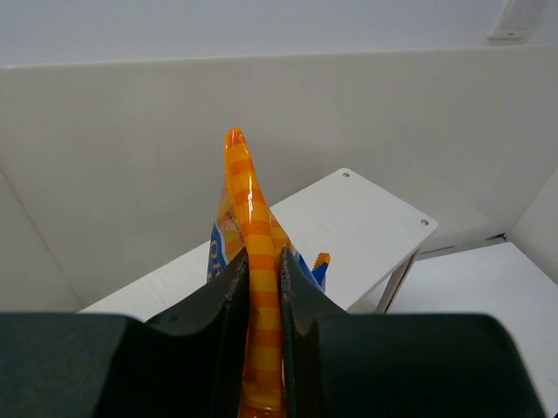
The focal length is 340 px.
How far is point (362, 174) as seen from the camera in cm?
71.1

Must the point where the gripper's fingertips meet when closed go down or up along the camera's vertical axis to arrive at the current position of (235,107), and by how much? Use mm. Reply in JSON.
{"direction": "up", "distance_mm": 179}

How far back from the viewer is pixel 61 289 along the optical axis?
63.7cm

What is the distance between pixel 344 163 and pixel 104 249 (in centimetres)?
49.1

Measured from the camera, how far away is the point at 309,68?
524 mm

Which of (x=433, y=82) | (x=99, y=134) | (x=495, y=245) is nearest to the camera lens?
(x=99, y=134)

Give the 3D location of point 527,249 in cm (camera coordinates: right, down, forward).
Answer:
(74.0, 11.1, 101.1)

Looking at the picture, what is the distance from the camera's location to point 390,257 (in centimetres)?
47.9

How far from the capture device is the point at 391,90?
0.59 meters

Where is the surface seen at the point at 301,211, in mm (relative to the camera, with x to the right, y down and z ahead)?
(35, -2, 541)

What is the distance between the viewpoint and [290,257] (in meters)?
0.13

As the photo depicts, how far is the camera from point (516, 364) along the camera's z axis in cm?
3.2

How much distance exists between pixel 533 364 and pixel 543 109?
558 millimetres

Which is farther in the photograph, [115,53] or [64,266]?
[64,266]

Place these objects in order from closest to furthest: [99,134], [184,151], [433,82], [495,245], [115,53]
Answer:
1. [115,53]
2. [99,134]
3. [184,151]
4. [433,82]
5. [495,245]

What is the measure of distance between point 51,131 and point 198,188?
0.766ft

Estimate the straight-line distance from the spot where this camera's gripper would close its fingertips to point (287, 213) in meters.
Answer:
0.39

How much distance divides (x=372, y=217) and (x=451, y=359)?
0.52 metres

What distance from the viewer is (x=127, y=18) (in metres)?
0.43

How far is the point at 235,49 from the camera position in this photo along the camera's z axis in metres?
0.49

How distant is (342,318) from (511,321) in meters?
1.00

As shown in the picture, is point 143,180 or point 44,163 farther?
point 143,180

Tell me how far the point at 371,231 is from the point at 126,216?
422 mm

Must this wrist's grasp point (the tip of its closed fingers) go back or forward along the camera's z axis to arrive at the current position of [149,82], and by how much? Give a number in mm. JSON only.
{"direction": "forward", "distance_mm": 318}

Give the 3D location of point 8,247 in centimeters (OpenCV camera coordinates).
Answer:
(-38.1, 5.0, 47.6)

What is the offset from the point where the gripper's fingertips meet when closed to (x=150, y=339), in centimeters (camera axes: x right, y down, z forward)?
(-1.0, -0.1, -10.6)

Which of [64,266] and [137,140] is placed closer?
[137,140]
